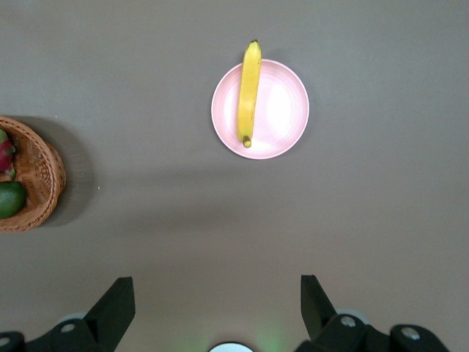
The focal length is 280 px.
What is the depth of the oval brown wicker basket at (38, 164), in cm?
58.9
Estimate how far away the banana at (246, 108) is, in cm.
52.3
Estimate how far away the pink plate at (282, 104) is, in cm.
57.2
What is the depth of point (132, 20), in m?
0.574
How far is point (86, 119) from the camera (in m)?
0.614
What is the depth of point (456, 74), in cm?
56.3
